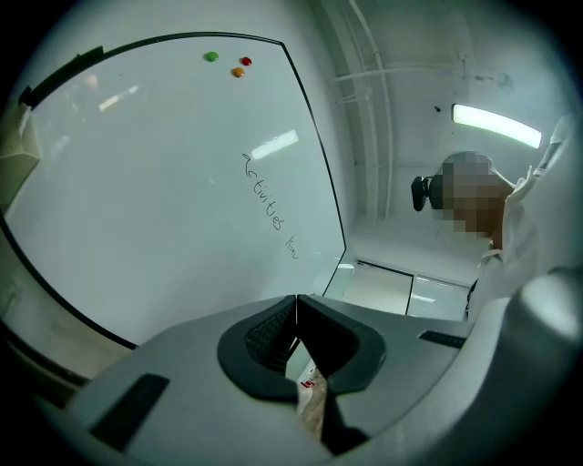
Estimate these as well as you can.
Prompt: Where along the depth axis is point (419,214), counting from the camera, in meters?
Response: 2.02 m

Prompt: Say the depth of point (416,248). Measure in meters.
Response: 1.88 m

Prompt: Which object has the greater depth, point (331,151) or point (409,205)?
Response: point (409,205)

